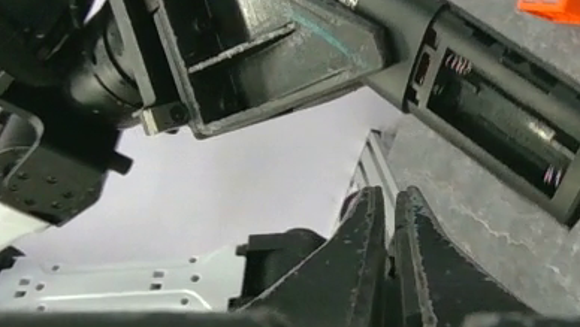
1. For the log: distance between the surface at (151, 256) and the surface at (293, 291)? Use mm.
Straight line: 798mm.
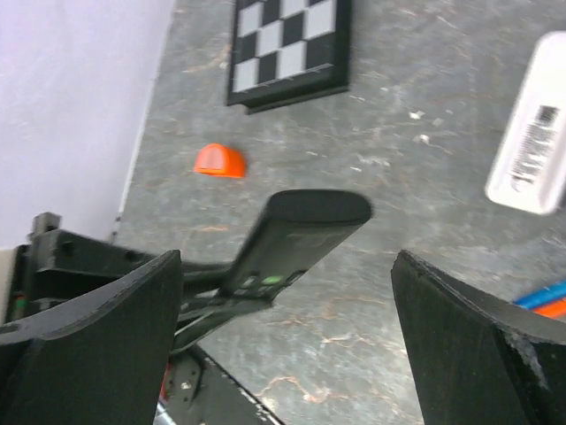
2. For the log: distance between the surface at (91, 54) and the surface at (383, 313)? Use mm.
Straight line: 642mm.
